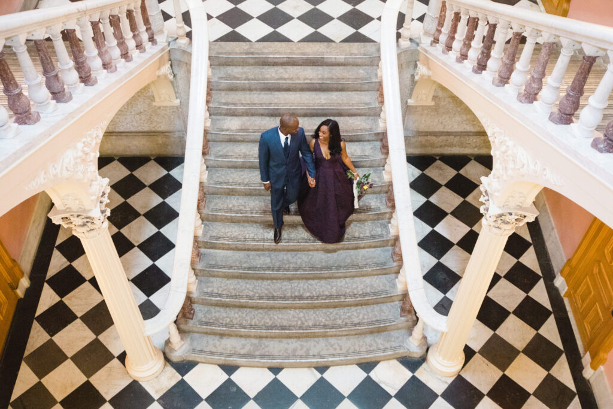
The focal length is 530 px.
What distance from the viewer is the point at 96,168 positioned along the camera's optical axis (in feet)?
12.6

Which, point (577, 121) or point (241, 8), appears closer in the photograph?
point (577, 121)

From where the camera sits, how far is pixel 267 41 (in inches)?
259

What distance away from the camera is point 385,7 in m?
5.54

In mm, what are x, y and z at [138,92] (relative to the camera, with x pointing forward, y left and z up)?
(6680, 2102, 1401)

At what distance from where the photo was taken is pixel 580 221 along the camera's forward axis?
603 centimetres

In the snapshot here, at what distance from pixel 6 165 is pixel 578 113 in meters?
3.80

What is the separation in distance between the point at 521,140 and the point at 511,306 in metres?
3.20

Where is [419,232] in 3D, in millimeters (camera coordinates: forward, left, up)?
(6773, -1440, -357)

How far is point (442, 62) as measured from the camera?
5.27m

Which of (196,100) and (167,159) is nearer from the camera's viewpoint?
(196,100)

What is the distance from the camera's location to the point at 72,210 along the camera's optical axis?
12.5 feet

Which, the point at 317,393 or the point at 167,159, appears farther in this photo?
the point at 167,159

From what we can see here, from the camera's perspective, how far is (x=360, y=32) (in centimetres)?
676

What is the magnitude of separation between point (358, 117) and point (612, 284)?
3114 millimetres

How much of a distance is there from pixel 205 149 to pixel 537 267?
4197mm

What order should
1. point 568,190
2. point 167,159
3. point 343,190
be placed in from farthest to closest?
point 167,159
point 343,190
point 568,190

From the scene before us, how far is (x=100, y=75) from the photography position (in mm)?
4199

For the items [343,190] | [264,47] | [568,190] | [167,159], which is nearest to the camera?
[568,190]

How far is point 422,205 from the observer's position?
7.06 m

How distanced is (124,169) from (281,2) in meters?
3.16

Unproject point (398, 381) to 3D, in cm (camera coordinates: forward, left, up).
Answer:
(547, -94, -182)

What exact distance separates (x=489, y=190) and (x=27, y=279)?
5200 mm
